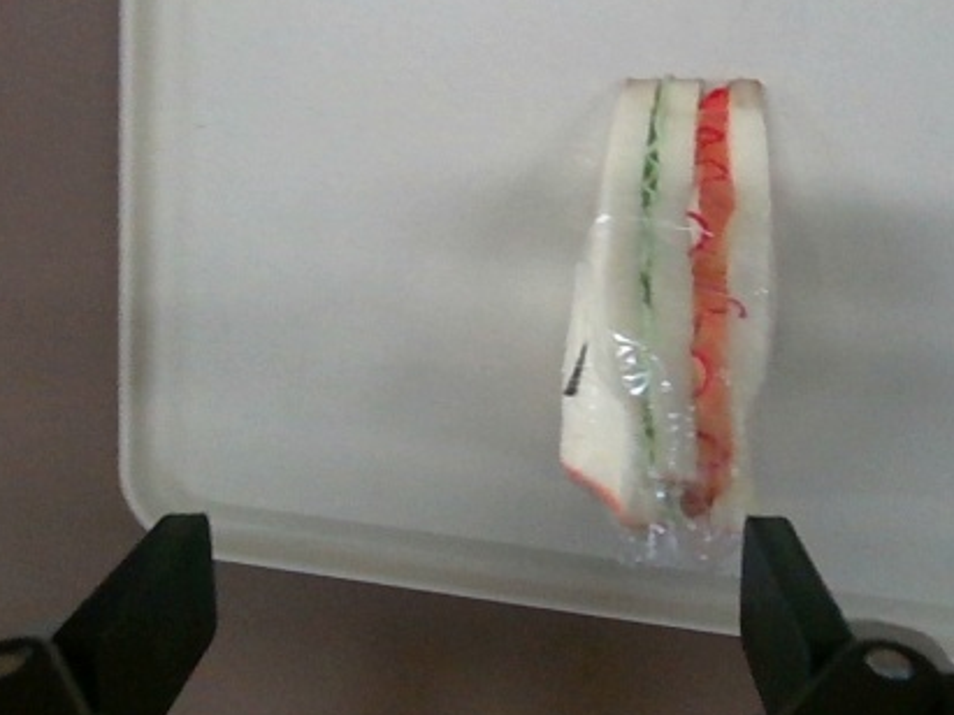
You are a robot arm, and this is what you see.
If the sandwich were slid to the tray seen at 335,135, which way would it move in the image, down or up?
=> Up
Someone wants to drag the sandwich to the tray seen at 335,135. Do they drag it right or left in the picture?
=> Left
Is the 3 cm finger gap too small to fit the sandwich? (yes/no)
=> Yes
